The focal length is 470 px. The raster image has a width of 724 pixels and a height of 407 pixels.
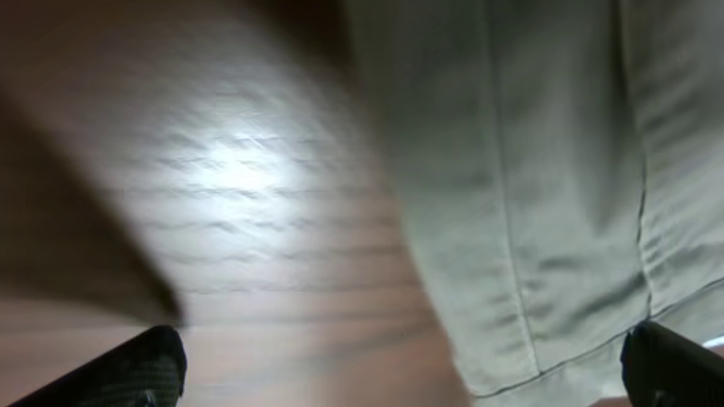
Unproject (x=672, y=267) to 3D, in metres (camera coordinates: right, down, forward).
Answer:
(0.091, 0.019, 0.130)

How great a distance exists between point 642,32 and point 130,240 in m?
0.098

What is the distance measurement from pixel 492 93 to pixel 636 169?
46mm

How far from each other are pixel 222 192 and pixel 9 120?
0.030 meters

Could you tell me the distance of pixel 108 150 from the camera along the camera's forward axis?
0.073 metres

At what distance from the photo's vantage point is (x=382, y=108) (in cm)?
7.8

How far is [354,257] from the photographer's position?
0.099 meters

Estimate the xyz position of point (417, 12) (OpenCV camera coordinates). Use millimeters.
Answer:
(8, -29, 69)

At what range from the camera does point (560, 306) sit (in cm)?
12.9

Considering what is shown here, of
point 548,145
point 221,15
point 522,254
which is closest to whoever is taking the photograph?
point 221,15

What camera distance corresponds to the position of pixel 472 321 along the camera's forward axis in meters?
0.124

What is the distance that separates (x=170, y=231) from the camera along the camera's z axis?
0.085 metres

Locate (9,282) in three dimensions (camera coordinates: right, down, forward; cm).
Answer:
(-5.9, 1.3, 8.5)

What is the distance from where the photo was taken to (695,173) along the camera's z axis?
4.21 inches

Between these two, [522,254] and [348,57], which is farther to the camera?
[522,254]

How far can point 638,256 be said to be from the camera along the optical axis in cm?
12.2

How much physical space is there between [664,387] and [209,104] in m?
0.087

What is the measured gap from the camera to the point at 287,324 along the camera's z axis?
0.355ft

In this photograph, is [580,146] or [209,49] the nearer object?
[209,49]

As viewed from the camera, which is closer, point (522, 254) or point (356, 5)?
point (356, 5)

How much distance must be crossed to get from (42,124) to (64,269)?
2.9cm

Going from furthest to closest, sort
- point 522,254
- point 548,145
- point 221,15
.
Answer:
point 522,254, point 548,145, point 221,15
